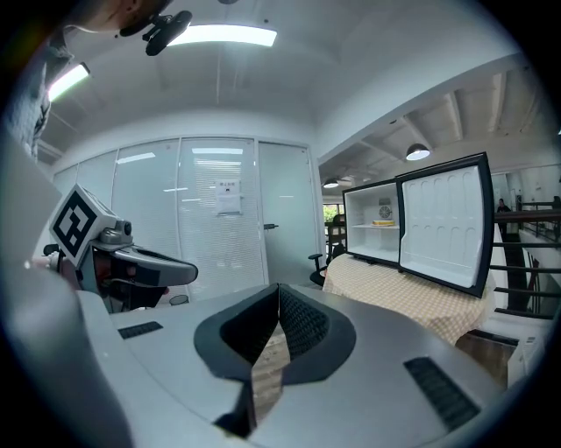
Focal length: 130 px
lens-to-spot at pixel (197, 165) distance:
1.50 m
the spot at pixel (209, 136) z distance from camera:
1.52 m
the spot at pixel (337, 217) compared to the spot at pixel (312, 219), nearer:
The spot at pixel (337, 217)
